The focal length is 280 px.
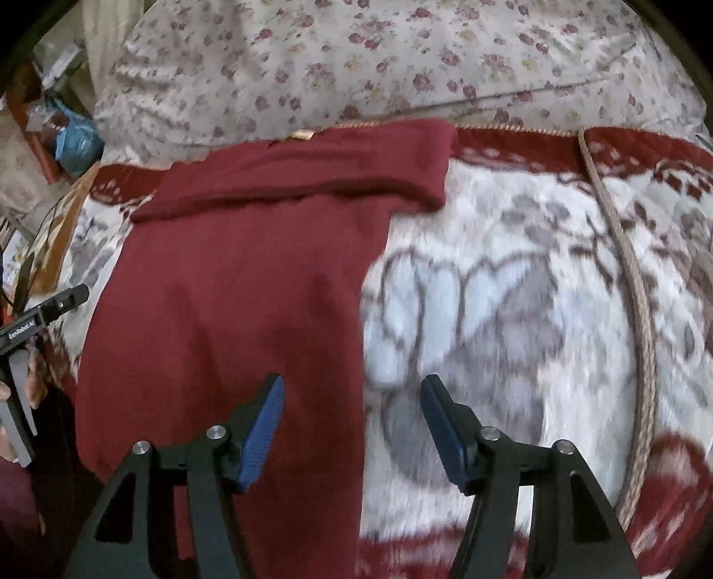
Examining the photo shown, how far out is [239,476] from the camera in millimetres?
61

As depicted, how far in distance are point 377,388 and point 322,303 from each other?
5.4 centimetres

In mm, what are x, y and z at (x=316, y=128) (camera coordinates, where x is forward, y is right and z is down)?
(363, -56, -281)

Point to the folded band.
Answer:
[312, 165]

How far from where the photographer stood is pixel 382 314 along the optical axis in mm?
155

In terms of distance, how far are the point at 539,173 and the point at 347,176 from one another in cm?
20.8

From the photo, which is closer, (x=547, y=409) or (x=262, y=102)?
(x=547, y=409)

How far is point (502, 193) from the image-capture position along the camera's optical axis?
0.660 ft

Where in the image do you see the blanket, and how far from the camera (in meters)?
[513,312], 0.138 meters

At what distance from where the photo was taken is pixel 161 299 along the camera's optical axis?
0.19m

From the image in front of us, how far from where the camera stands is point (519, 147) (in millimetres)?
255

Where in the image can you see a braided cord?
[643, 313]

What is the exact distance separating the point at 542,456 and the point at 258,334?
0.15 meters

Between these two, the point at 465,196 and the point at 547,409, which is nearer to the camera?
the point at 547,409

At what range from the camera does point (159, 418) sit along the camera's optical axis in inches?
5.58

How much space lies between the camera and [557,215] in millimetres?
176

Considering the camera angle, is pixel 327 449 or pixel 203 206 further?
pixel 203 206

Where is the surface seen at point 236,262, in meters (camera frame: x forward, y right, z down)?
(0.189, -0.086, -0.033)

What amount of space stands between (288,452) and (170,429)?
0.291 ft

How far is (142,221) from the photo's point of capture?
27.8 centimetres
